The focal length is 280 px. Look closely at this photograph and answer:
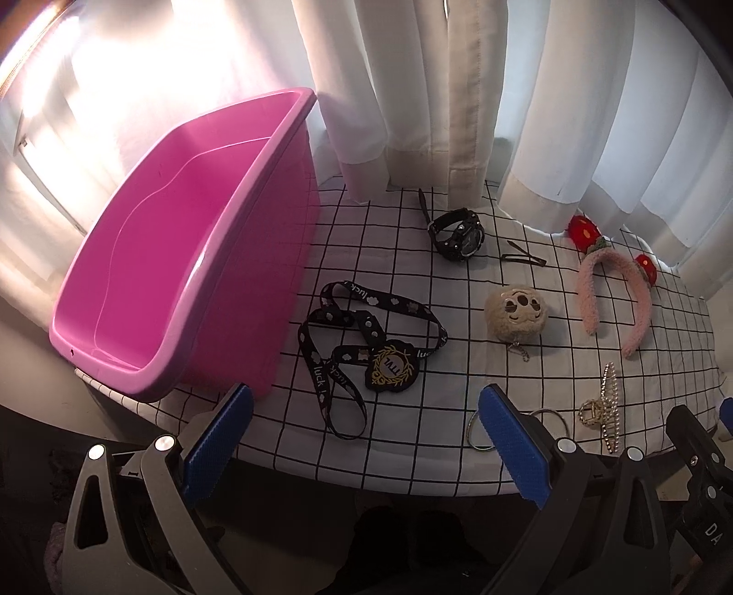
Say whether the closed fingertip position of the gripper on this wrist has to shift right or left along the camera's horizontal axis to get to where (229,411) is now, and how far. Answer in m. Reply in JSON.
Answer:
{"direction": "left", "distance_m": 0.049}

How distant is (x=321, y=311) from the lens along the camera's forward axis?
31.8 centimetres

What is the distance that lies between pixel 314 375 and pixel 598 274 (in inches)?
16.63

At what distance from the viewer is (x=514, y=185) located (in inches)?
12.75

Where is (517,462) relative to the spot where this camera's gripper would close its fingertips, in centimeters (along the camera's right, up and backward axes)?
(4.9, -1.6, 5.9)

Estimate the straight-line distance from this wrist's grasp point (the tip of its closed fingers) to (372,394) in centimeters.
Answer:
16.4

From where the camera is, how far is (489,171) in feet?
1.296

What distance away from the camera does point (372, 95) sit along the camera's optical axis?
0.890 feet

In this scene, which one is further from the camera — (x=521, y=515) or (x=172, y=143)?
(x=521, y=515)

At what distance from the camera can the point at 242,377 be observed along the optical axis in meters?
0.225

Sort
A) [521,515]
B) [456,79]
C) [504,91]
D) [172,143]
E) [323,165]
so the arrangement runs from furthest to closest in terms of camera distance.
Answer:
1. [521,515]
2. [323,165]
3. [172,143]
4. [504,91]
5. [456,79]

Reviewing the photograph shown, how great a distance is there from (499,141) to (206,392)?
1.783ft

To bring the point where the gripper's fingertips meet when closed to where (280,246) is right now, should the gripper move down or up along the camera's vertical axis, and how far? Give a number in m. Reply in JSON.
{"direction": "up", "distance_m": 0.095}

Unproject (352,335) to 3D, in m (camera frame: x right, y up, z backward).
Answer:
(-0.016, -0.032, -0.316)

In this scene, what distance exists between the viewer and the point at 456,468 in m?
0.239

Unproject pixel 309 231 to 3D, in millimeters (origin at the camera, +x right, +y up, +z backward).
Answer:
(-77, 101, -364)

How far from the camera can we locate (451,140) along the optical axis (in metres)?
0.292

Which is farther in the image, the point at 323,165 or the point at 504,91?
the point at 323,165

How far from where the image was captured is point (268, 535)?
76.8cm

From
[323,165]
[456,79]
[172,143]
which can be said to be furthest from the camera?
[323,165]

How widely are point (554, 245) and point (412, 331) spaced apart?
256 mm

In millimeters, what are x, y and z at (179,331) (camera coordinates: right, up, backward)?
(-98, -13, -124)

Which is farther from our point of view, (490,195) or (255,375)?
(490,195)

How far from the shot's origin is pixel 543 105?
0.670 ft

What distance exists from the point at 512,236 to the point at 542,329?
0.511ft

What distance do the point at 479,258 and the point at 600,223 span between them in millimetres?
258

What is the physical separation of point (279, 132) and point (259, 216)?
0.079 meters
